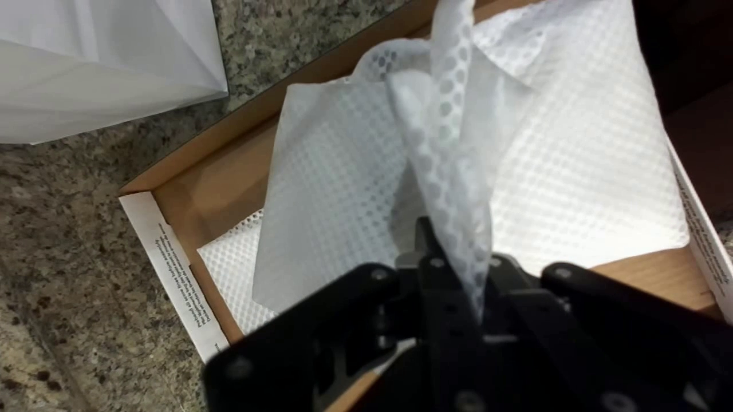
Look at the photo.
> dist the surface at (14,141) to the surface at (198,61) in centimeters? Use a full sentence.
distance from the surface at (14,141) to the surface at (198,61) is roughly 20.7 cm
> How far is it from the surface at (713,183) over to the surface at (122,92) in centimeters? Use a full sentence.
The actual distance between the surface at (713,183) and the surface at (122,92) is close to 43.4 cm.
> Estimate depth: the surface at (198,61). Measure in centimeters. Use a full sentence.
The z-distance from the camera to the surface at (198,61) is 32.6 cm.
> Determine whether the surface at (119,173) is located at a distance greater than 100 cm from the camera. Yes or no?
no
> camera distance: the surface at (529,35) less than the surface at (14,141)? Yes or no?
yes
